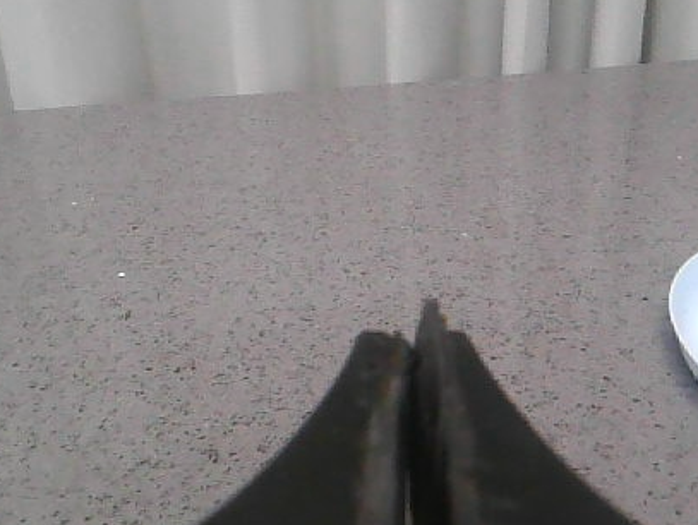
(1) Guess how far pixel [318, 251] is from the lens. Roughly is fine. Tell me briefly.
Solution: Close to 501 millimetres.
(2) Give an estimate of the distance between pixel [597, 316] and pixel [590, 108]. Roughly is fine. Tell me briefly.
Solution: Around 301 millimetres.
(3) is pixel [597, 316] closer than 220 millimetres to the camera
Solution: No
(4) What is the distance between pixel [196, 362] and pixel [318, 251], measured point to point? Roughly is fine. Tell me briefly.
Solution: That's roughly 114 millimetres.
